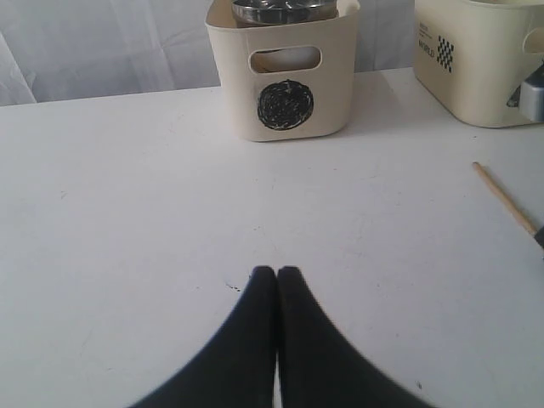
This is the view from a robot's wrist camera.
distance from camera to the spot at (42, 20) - 720 mm.
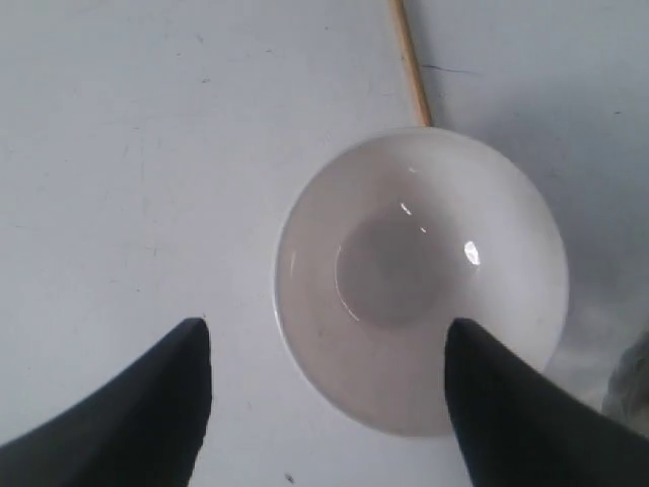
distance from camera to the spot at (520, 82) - 258 mm.
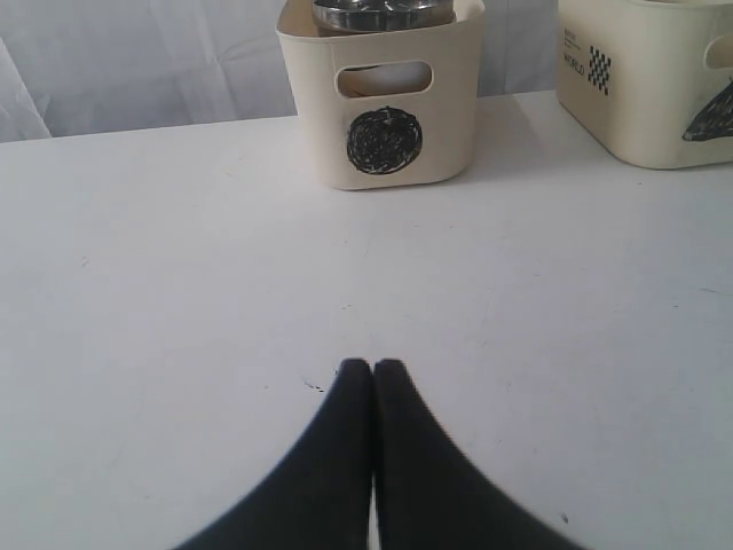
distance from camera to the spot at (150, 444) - 311 mm.
